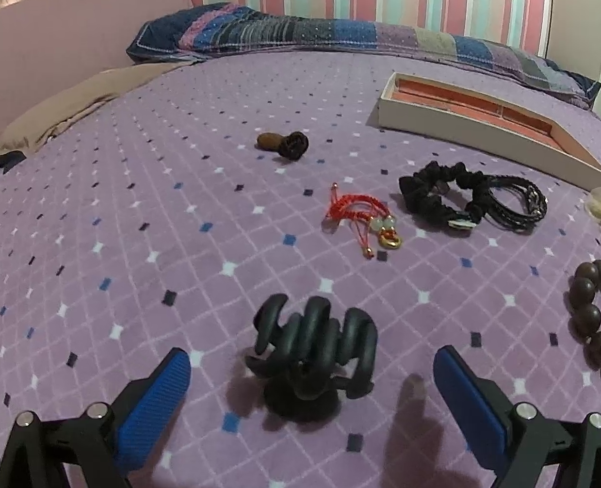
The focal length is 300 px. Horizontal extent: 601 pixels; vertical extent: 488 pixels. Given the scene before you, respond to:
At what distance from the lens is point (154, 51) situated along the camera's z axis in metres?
1.06

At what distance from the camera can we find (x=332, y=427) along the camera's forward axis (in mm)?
108

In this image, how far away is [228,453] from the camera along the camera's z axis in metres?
0.10

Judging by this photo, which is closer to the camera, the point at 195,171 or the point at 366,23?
the point at 195,171

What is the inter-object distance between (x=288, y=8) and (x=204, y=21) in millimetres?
593

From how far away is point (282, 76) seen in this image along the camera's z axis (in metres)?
0.59

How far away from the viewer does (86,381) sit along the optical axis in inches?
4.51

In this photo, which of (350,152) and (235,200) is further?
(350,152)

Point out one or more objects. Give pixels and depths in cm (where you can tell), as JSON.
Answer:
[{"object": "red cord charm", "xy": [363, 219]}, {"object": "striped pillow", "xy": [310, 35], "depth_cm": 97.9}, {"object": "black cord bracelet", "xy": [518, 200]}, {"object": "black scrunchie", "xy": [436, 202], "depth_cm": 18.3}]

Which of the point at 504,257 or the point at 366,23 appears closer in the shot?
the point at 504,257

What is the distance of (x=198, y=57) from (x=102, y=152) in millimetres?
1032

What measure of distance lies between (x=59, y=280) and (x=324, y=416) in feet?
0.64

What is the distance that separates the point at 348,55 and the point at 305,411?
43.42 inches

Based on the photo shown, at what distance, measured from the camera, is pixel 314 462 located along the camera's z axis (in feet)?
0.32

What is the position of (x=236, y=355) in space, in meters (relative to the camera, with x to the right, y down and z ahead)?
(-0.030, 0.051, 0.130)

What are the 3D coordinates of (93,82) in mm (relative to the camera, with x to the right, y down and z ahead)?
(-693, -551, 712)

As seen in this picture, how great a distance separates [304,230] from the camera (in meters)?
0.18

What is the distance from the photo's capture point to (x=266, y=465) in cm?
9.7
